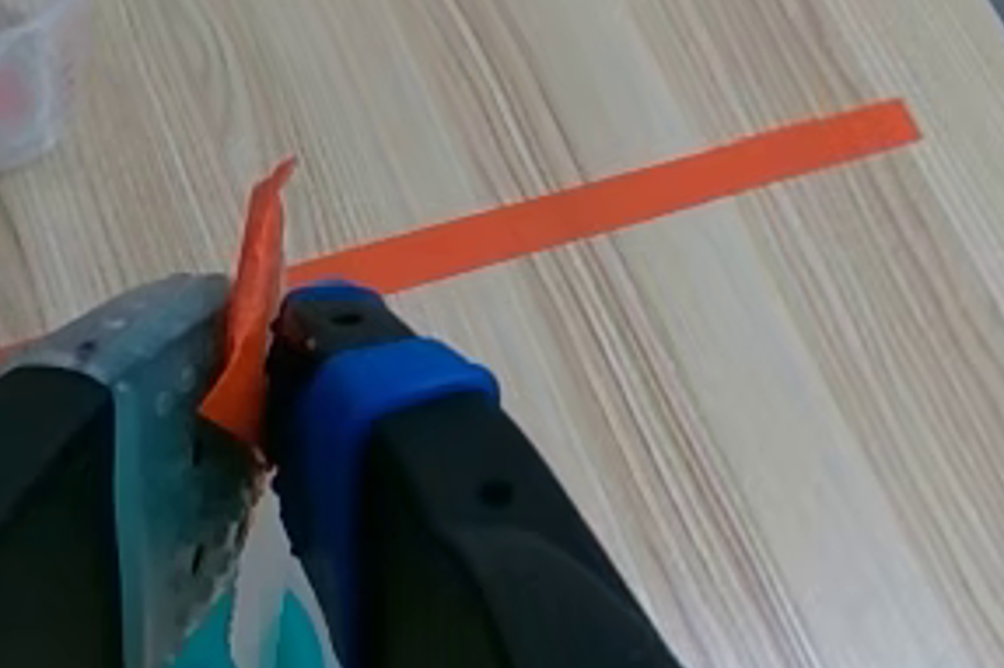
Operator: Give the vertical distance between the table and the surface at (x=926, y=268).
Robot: 0.0cm
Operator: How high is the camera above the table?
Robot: 42.1cm
